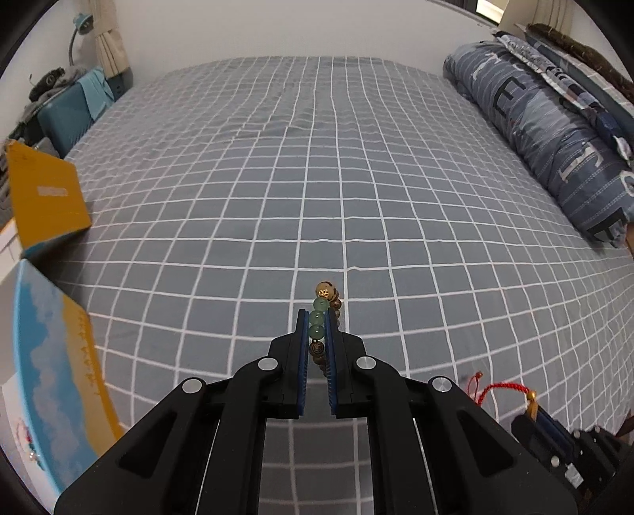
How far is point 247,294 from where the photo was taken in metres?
0.22

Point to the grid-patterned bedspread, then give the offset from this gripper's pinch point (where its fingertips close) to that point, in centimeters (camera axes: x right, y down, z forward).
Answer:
(317, 178), offset (0.3, -15.1, 20.6)

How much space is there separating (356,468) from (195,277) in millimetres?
231

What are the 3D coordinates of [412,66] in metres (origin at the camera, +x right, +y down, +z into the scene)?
(0.404, -0.808, 0.713)

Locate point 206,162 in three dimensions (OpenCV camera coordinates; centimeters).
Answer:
(-18.5, -16.6, 36.1)

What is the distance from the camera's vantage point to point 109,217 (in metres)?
0.28

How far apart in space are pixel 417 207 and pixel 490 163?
334 millimetres

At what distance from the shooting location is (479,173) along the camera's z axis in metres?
0.39

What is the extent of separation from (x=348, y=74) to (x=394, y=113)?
27.8 centimetres

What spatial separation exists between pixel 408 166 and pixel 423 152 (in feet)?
0.27

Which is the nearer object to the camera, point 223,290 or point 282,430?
point 282,430

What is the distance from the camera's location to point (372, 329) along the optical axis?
206 mm

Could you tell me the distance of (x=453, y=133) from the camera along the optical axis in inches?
19.67

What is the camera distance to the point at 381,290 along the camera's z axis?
0.23 m

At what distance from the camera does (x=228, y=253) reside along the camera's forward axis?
25.0cm

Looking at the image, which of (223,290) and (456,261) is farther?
(456,261)

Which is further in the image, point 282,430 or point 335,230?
point 335,230

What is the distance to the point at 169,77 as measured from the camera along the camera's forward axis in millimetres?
639

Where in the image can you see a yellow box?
[46,198]

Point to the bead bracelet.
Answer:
(319, 317)
